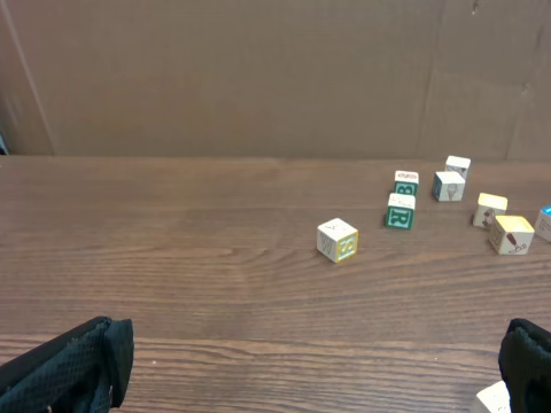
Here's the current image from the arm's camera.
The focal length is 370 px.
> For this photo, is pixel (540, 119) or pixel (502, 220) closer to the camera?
pixel (502, 220)
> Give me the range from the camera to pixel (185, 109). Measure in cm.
62.2
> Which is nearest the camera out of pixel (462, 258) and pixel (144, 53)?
pixel (462, 258)
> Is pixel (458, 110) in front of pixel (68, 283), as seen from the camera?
No.
